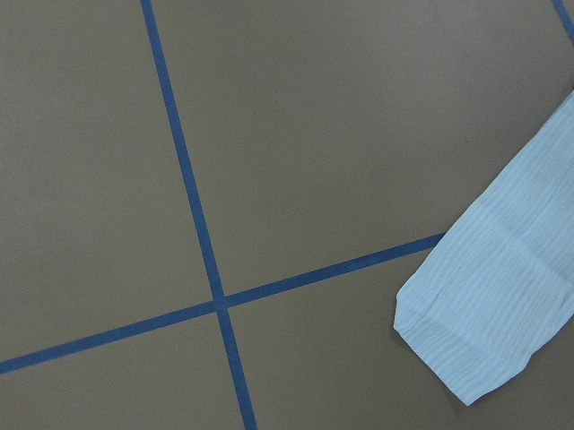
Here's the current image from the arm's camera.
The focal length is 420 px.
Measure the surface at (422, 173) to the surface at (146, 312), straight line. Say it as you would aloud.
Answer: Two hundred seventy-five millimetres
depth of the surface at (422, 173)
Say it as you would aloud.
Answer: Three hundred eighty-three millimetres
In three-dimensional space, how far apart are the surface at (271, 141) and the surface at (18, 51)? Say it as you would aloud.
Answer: Two hundred seventy-one millimetres
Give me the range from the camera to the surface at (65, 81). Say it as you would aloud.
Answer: Four hundred six millimetres
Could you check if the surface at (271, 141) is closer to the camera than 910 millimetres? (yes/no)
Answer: Yes
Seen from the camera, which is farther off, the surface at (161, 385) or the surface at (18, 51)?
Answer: The surface at (18, 51)
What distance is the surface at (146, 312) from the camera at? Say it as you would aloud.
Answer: Three hundred sixty millimetres
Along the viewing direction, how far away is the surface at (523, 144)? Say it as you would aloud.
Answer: Three hundred eighty-nine millimetres
